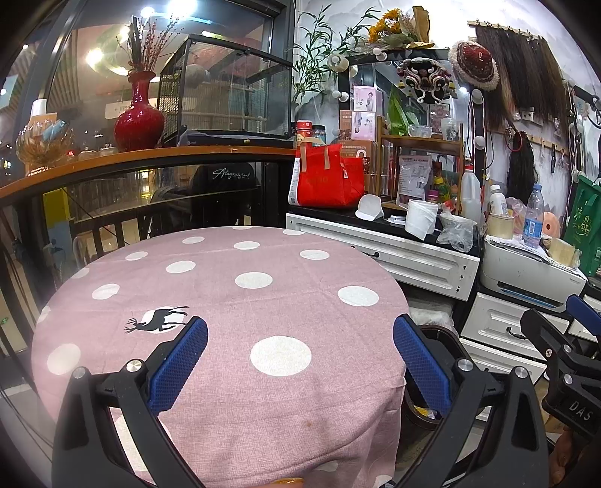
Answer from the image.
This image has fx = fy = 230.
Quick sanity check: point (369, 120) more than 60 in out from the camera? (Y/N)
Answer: N
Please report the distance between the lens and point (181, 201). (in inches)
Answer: 49.0 in
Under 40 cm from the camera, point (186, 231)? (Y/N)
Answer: N
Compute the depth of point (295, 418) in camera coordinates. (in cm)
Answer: 17.2 cm
